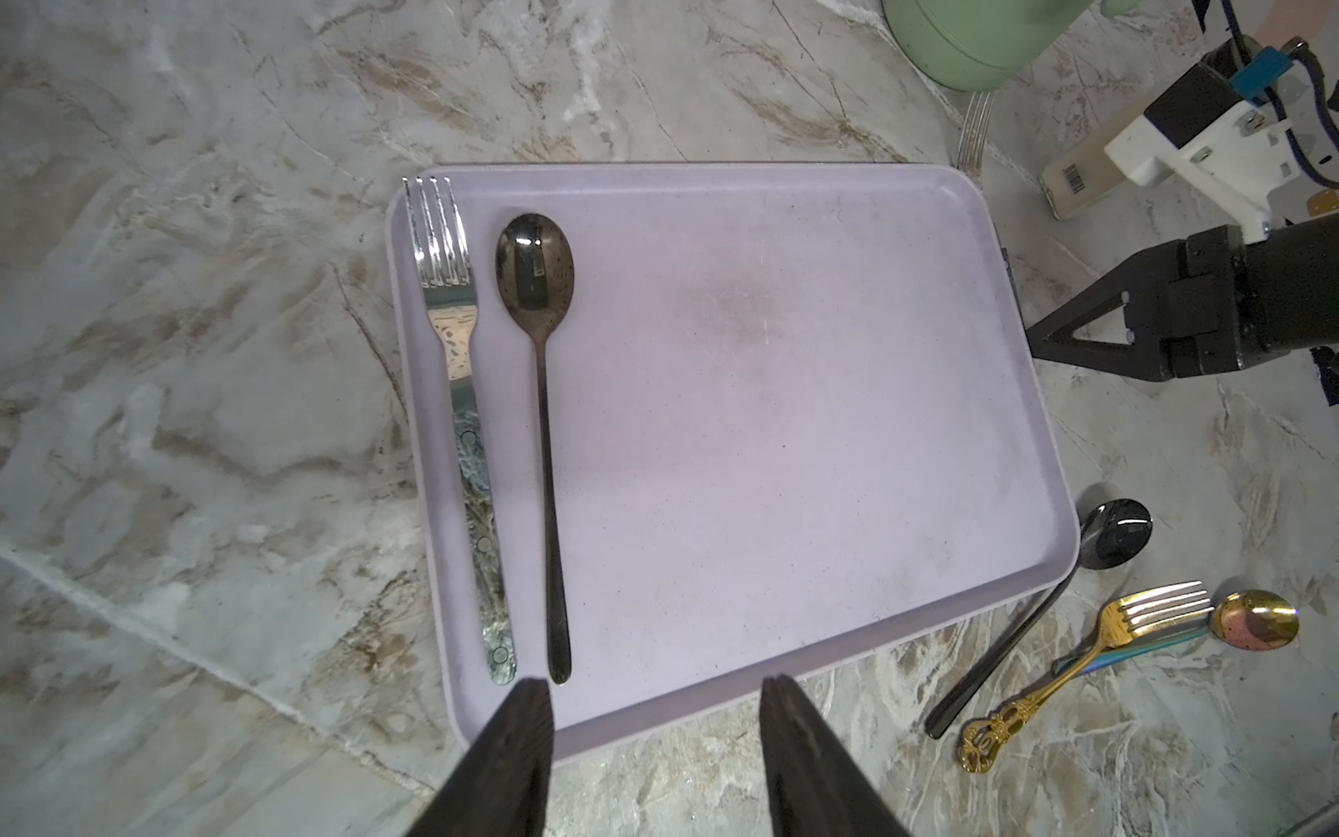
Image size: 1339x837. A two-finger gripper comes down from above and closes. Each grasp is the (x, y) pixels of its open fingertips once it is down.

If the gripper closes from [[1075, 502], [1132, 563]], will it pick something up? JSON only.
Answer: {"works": true}

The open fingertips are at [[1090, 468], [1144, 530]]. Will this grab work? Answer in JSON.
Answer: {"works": false, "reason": "slips"}

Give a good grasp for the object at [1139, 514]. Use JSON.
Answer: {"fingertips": [[1096, 483], [1110, 586]]}

